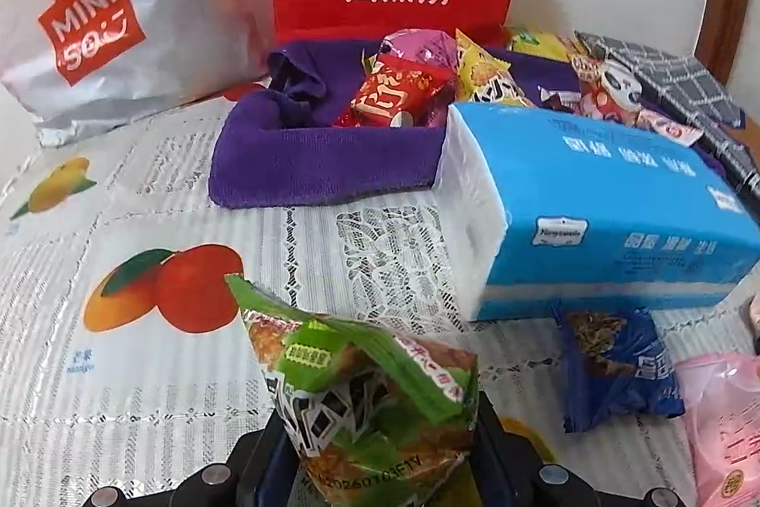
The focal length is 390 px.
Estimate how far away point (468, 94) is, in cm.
20.1
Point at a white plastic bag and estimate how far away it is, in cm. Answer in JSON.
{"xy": [110, 24], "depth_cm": 19.7}
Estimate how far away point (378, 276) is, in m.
0.165
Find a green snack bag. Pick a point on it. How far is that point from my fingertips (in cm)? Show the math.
Where the fingertips would meet: pixel (382, 402), depth ~ 13.1 cm
Green snack bag: pixel (374, 405), depth ~ 7.7 cm
Forward = object depth - fingertip depth = 7.7 - 13.1 = -5.4 cm
Right of the fingertips ~ -0.1 cm
Down from the fingertips ~ -1.4 cm
Distance = sqrt(forward**2 + right**2 + down**2) = sqrt((-5.4)**2 + (-0.1)**2 + (-1.4)**2) = 5.6 cm
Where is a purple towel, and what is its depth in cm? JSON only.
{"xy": [279, 153], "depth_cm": 17.5}
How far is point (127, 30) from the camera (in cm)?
20.7
